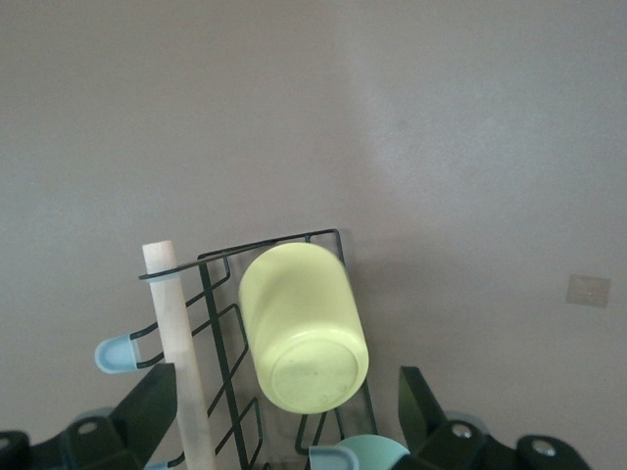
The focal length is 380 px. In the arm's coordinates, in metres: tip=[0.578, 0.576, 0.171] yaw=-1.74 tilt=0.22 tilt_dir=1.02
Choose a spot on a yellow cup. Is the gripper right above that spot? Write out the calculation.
Yellow cup: at (305, 328)
Going straight down, the gripper lands at: (298, 362)
Error right in the picture ~ 0.003 m
Error up in the picture ~ 0.016 m
Picture right, in the arm's axes = (cos(yaw), sin(yaw)) = (cos(-1.74), sin(-1.74)) = (-0.168, -0.986)
Picture up, in the arm's axes = (-sin(yaw), cos(yaw)) = (0.986, -0.168)
Move = error right * picture right + error up * picture up = 0.003 * (-0.168, -0.986) + 0.016 * (0.986, -0.168) = (0.015, -0.006) m
New position = tip + move = (0.578, 0.576) + (0.015, -0.006) = (0.593, 0.570) m
Length of the move = sqrt(0.015**2 + (-0.006)**2) = 0.016 m
Lined up (within 0.02 m)? 0.016 < 0.02, so yes
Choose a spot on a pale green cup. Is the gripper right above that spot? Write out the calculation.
Pale green cup: at (381, 453)
Going straight down, the gripper lands at: (298, 362)
Error right in the picture ~ 0.037 m
Error up in the picture ~ -0.082 m
Picture right, in the arm's axes = (cos(yaw), sin(yaw)) = (cos(-1.74), sin(-1.74)) = (-0.168, -0.986)
Picture up, in the arm's axes = (-sin(yaw), cos(yaw)) = (0.986, -0.168)
Move = error right * picture right + error up * picture up = 0.037 * (-0.168, -0.986) + (-0.082) * (0.986, -0.168) = (-0.087, -0.023) m
New position = tip + move = (0.578, 0.576) + (-0.087, -0.023) = (0.491, 0.553) m
Length of the move = sqrt((-0.087)**2 + (-0.023)**2) = 0.090 m
Lined up (within 0.02 m)? 0.090 >= 0.02, so no
